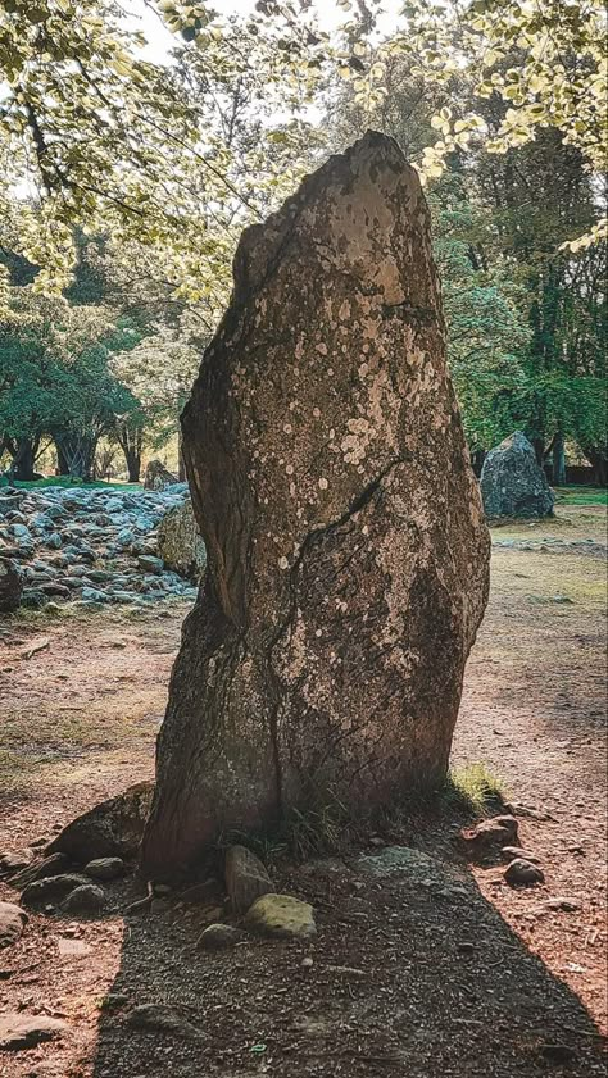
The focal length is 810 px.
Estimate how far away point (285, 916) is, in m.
2.773
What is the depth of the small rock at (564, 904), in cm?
307.4
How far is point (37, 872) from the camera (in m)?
3.289
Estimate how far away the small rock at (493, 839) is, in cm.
353.5
